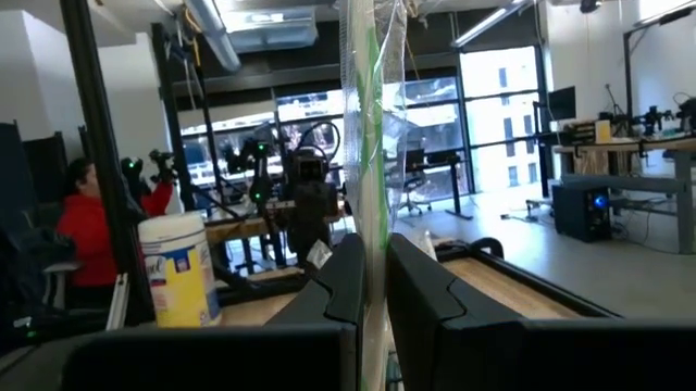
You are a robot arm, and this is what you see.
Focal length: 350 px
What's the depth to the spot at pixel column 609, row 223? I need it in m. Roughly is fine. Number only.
3.0
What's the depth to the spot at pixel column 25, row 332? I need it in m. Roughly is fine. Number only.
0.7
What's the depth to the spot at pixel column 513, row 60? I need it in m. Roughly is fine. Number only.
5.0
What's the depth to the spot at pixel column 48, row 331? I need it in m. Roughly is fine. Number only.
0.7
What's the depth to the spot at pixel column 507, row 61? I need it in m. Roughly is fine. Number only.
5.0
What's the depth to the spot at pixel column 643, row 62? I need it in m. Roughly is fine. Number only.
3.5
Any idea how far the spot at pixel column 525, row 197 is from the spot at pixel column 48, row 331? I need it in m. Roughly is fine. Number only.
5.0
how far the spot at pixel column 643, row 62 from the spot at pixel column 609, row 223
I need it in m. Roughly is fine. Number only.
1.8
